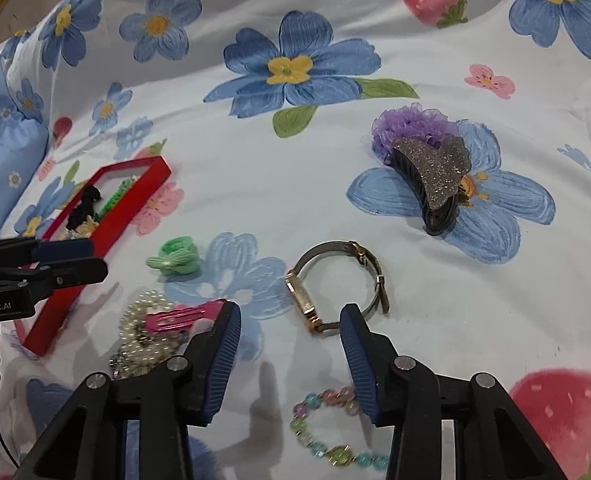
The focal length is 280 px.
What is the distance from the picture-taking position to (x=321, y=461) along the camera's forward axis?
11.2 cm

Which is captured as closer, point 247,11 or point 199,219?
point 199,219

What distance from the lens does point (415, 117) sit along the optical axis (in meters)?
0.230

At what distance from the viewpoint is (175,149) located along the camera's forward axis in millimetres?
357

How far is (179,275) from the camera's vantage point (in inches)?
8.66

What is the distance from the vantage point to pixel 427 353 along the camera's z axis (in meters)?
0.136

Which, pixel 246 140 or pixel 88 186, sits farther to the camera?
pixel 88 186

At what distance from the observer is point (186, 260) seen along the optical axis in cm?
21.0

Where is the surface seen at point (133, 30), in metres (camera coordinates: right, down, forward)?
(-0.324, -0.424, 0.383)

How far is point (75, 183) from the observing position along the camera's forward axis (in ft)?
1.435

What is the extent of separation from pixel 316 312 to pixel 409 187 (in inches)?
4.89

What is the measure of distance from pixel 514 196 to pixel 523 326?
0.112 metres

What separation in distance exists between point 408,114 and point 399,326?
195mm

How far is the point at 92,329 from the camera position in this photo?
0.669 ft

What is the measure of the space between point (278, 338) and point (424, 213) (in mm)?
130

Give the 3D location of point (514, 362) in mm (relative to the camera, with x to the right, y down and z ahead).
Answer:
(124, 70, 113)

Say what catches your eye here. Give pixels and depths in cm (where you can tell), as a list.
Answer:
- purple scrunchie (409,125): 22.8 cm
- wristwatch (339,282): 18.1 cm
- clear bead bracelet (330,433)

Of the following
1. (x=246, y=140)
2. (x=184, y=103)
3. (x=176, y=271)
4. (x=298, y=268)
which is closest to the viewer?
(x=298, y=268)
